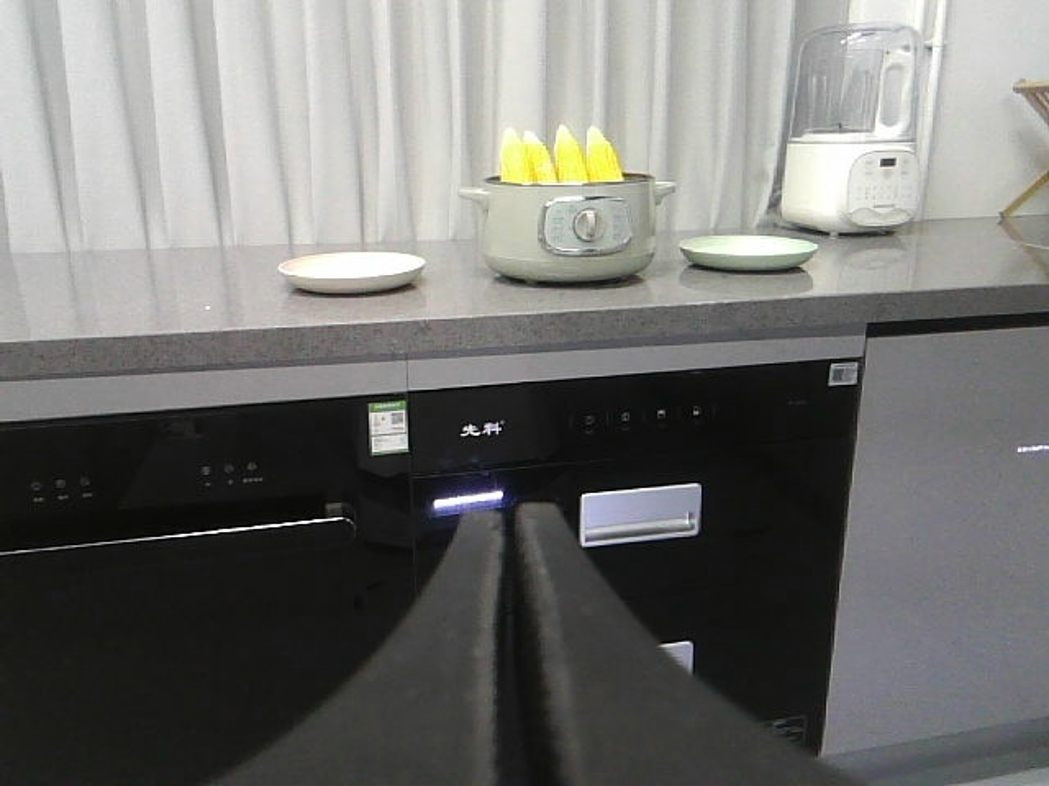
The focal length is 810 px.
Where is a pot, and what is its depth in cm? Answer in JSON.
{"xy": [548, 230], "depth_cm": 102.3}
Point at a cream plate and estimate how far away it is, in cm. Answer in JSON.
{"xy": [726, 252], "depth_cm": 113.6}
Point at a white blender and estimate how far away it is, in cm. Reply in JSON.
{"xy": [849, 167], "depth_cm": 145.4}
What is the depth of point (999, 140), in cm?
168.5
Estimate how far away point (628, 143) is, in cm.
152.0
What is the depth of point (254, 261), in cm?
130.1
